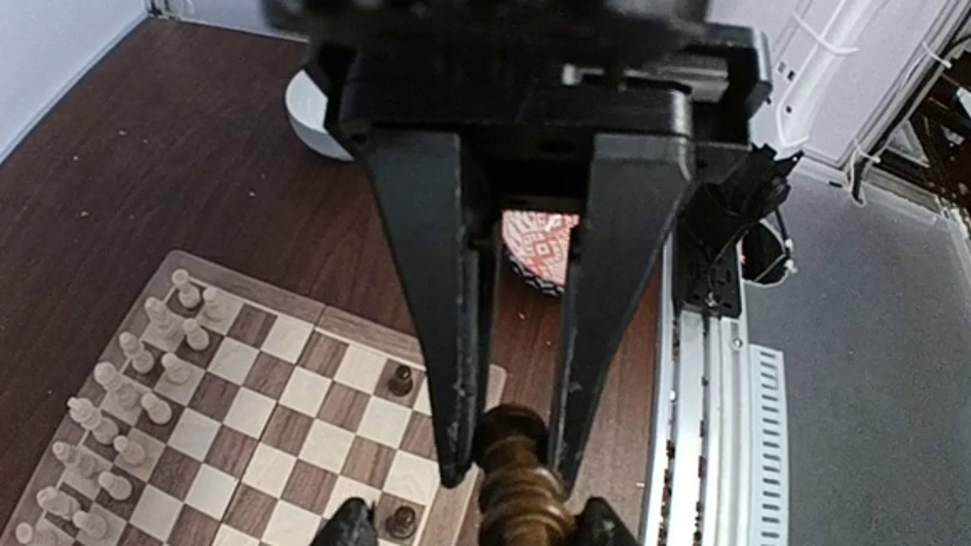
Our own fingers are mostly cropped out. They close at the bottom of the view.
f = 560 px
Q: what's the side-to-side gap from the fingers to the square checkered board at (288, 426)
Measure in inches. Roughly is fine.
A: The off-center distance of the square checkered board at (288, 426) from the gripper centerline is 5 in to the left.
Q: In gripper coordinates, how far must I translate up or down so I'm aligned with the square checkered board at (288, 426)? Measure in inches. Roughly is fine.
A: The up/down move of the end effector in its own frame that lines it up with the square checkered board at (288, 426) is 7 in down.
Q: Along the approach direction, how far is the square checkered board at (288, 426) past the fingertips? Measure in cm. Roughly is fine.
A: Along the tool axis, the square checkered board at (288, 426) sits beyond the tool tip by 20 cm.
